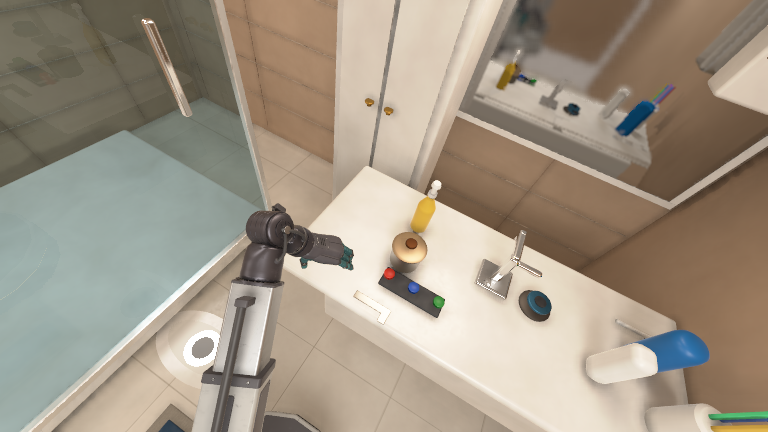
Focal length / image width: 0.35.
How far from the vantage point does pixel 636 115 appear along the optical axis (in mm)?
1242

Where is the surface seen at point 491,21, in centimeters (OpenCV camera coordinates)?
(42.7, -77.3, 113.3)

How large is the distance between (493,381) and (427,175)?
1.110 metres

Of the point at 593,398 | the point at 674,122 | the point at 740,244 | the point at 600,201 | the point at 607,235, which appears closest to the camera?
the point at 593,398

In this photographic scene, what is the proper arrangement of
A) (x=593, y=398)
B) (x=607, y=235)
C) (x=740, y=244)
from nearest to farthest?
1. (x=593, y=398)
2. (x=740, y=244)
3. (x=607, y=235)

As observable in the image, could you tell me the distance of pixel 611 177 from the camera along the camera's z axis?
4.767 feet

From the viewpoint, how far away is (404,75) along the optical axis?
115.3 cm

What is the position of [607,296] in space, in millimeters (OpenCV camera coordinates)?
(914, 329, 1166)

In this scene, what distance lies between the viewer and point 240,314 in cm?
45.7

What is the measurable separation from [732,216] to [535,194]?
30.97 inches

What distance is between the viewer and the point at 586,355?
1.002 m

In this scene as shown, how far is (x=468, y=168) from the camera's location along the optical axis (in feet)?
6.191

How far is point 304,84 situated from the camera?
82.00 inches

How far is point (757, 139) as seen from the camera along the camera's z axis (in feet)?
3.647

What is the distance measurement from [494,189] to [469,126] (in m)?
0.470

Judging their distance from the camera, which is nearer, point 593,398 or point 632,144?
point 593,398

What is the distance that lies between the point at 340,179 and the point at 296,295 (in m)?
0.779

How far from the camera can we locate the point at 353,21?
3.632ft

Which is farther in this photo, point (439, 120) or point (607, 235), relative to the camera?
point (607, 235)

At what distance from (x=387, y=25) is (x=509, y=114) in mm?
796

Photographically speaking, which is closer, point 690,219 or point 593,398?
point 593,398

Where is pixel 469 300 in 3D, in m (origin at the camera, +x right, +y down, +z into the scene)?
(0.317, 0.313, 1.057)

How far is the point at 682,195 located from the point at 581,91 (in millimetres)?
709
